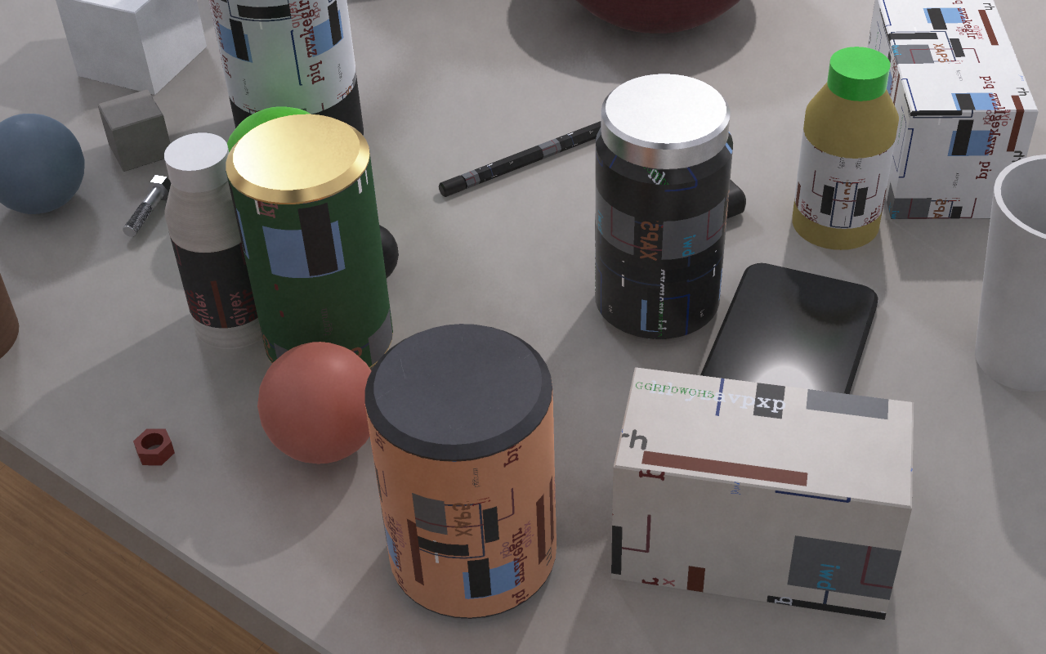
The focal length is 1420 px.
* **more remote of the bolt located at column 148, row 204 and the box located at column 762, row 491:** the bolt
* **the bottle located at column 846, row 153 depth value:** 0.731 m
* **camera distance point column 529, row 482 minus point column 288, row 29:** -0.214 m
